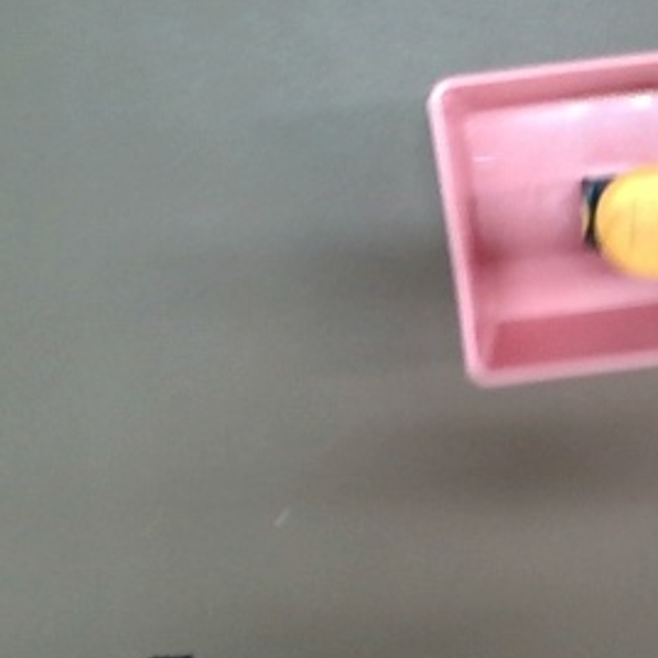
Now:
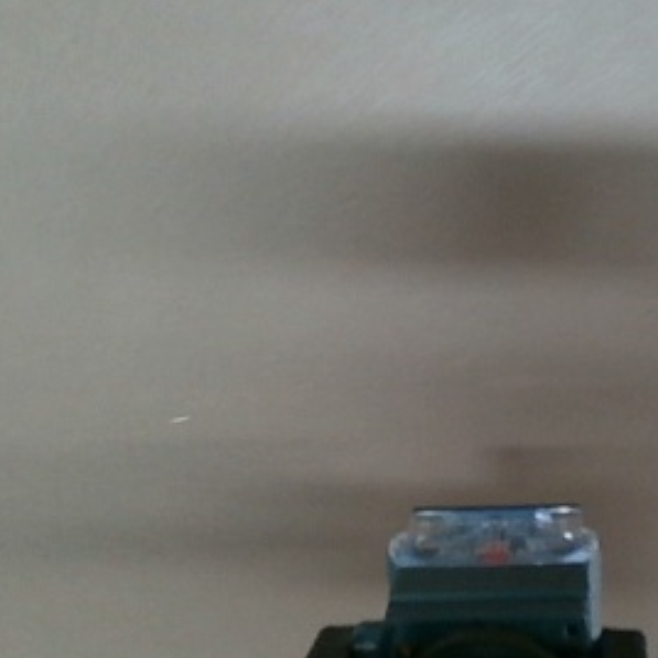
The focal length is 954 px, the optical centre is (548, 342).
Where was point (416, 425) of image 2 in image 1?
out of view
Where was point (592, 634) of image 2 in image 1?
on the gripper
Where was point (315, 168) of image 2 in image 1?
out of view
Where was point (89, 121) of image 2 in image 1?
out of view
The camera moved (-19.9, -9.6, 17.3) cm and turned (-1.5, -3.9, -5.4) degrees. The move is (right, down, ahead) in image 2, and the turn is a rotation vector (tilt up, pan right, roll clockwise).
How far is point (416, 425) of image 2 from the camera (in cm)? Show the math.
Match in image 1: out of view, so can't triangulate
Depth by eye ≈ 23.6 cm
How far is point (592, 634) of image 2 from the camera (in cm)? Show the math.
Match in image 1: it moves with the camera, so can't triangulate
Depth by eye ≈ 15.2 cm
